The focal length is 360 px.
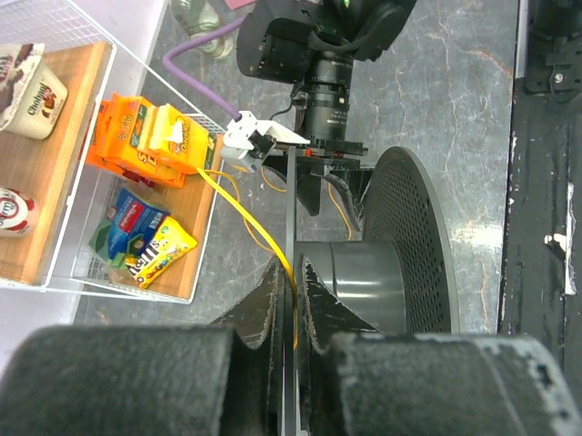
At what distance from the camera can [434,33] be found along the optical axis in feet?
1.766

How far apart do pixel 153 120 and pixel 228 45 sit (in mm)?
254

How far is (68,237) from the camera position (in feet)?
2.000

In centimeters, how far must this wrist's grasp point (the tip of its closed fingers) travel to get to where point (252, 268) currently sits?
41.5

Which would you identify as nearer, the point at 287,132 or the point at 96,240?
the point at 287,132

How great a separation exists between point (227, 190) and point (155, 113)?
164 mm

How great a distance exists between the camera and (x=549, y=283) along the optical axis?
1.319ft

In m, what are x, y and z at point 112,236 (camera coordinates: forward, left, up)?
(0.578, 0.301, -0.029)

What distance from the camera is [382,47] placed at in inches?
13.00

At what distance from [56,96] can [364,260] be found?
411 mm

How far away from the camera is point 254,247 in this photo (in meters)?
0.563

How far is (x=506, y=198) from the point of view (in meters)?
0.446

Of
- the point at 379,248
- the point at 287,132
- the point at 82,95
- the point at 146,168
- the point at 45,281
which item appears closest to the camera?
the point at 379,248

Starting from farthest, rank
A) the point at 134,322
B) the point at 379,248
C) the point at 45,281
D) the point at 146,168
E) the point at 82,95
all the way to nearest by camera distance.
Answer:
the point at 134,322
the point at 146,168
the point at 82,95
the point at 45,281
the point at 379,248

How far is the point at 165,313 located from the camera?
596 mm

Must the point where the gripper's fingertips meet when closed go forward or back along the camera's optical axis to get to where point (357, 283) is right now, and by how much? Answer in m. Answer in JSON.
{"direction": "forward", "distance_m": 0.046}

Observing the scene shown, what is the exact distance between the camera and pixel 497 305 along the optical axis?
41.8 cm

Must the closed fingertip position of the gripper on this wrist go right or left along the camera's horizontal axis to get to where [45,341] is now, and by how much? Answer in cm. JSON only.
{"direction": "left", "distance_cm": 2.1}

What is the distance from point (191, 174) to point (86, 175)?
17.8cm

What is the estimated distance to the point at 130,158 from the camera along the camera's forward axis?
0.529 meters

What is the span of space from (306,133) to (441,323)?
26.4 cm

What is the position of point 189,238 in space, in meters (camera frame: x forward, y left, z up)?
(0.581, 0.175, -0.032)

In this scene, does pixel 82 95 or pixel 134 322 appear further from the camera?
pixel 134 322

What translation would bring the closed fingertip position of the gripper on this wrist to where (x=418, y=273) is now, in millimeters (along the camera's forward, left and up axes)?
(27, -63, -8)

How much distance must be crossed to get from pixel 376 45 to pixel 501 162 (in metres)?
0.246

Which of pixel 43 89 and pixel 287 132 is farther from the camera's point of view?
pixel 43 89

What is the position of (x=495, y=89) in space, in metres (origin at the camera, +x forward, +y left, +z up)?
(0.482, -0.271, 0.177)
